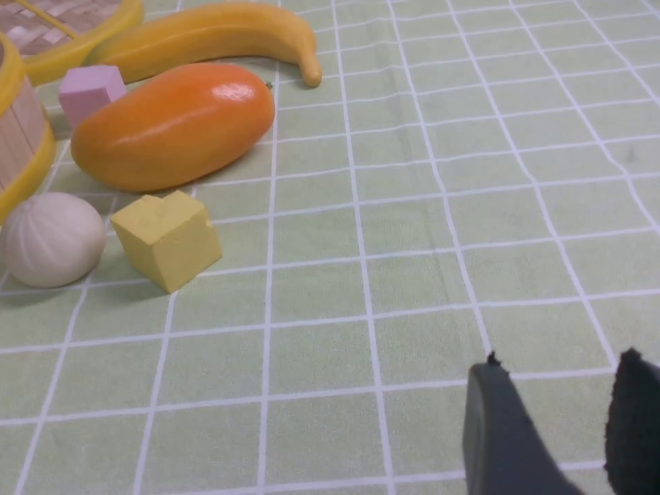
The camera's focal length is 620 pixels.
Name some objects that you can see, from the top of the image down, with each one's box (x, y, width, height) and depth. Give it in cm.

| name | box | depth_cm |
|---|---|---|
| yellow banana | [82, 1, 240, 86] | 47.2 |
| orange papaya | [71, 63, 204, 129] | 34.9 |
| pink cube | [58, 65, 68, 64] | 40.8 |
| yellow cube | [111, 191, 111, 102] | 29.4 |

